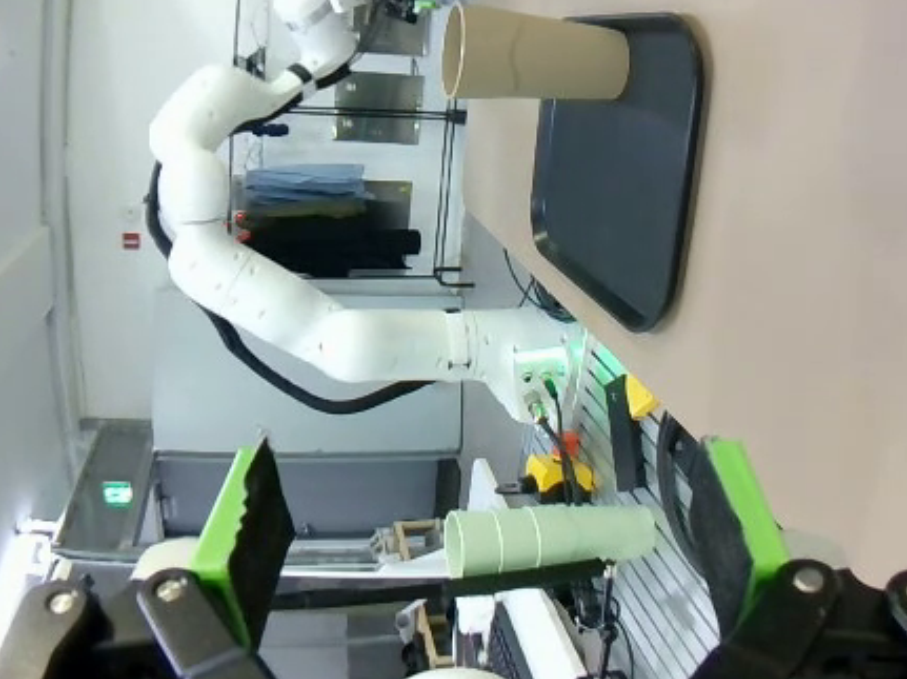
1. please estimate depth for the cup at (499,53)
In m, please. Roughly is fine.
Approximately 0.62 metres
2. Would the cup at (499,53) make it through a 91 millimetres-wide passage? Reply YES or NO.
YES
